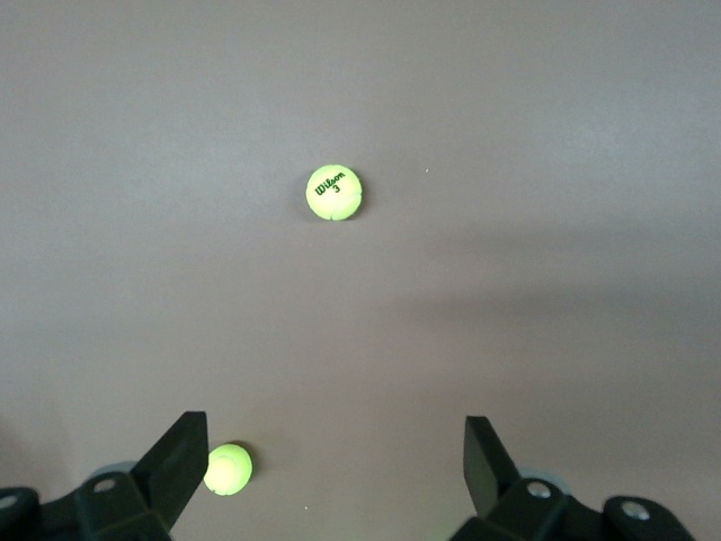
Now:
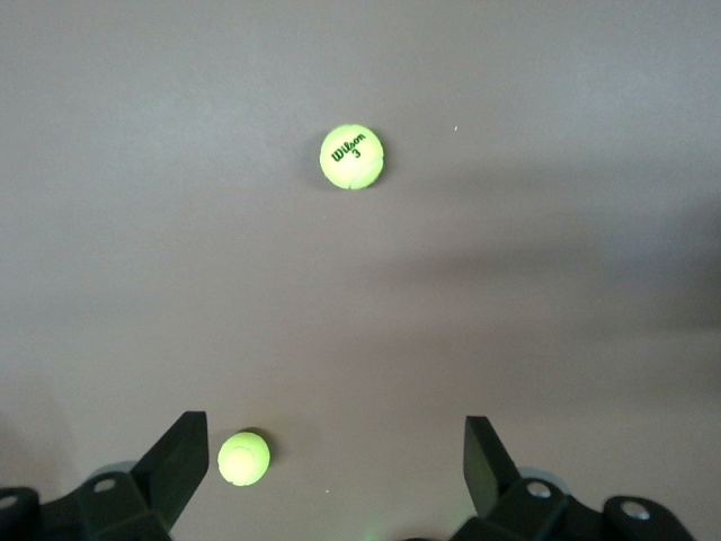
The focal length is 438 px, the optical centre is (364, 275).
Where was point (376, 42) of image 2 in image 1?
[358, 96]
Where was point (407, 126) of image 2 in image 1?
[384, 168]
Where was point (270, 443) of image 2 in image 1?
[253, 456]
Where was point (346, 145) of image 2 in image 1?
[327, 182]
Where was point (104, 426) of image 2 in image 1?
[100, 434]
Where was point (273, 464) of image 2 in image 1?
[254, 476]
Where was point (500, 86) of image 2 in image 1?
[466, 135]
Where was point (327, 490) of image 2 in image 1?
[306, 507]
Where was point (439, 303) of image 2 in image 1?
[413, 327]
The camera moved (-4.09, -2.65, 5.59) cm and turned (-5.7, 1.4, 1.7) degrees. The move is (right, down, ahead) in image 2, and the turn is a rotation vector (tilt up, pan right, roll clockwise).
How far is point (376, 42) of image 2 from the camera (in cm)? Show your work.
In image 1: (358, 96)
Lens distortion: small
Corrected for the turn = (358, 96) rotated by (5.7, -1.4, -1.7) degrees = (341, 43)
Shift in x = 341 - 376 = -35 px
Pixels from centre = 341 - 364 = -23 px
Depth = (focal length * move right - pixels from centre * move ahead) / shift = (438 * (-4.09) - (-23) * 5.59) / (-35) = (-1791.42 - (-128.57)) / (-35) = -1662.85 / (-35) = 47.5 cm
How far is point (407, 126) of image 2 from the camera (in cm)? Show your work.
In image 1: (384, 168)
Lens distortion: small
Corrected for the turn = (384, 168) rotated by (5.7, -1.4, -1.7) degrees = (370, 120)
Shift in x = 370 - 407 = -37 px
Pixels from centre = 370 - 364 = 6 px
Depth = (focal length * move right - pixels from centre * move ahead) / shift = (438 * (-4.09) - 6 * 5.59) / (-37) = (-1791.42 - 33.54) / (-37) = -1824.96 / (-37) = 49.3 cm
